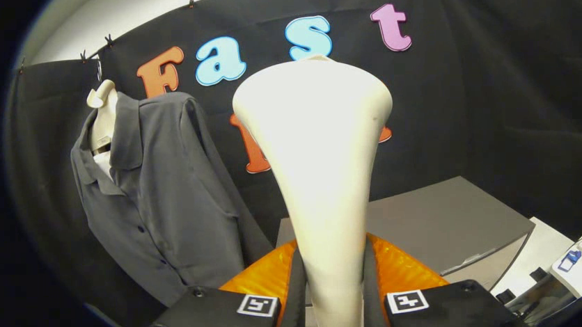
far object the point at [193, 234] vs the point at [509, 177]: point at [509, 177]
far object the point at [238, 181] vs the point at [493, 218]: point at [238, 181]
far object the point at [260, 251] vs the point at [452, 165]: point at [452, 165]
3D dist the point at [193, 234] to the point at [452, 165] (millimetres): 1333
range to the point at [412, 19] (millimetres): 851
3D distance between the point at [493, 218] and the point at [412, 19] (millimetres): 1181
